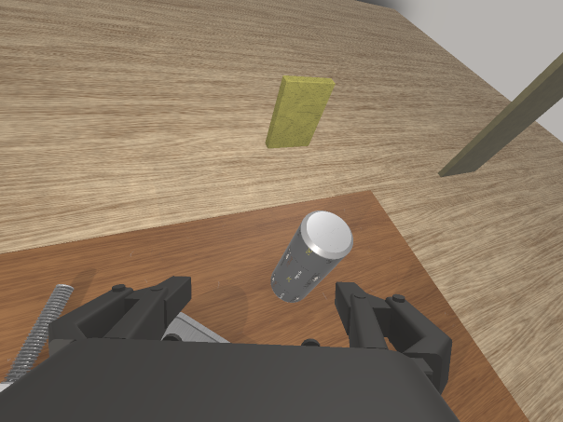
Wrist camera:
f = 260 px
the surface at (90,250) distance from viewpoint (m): 0.3
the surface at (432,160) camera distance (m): 2.1
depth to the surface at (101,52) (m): 1.8
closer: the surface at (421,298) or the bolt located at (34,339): bolt located at (34,339)
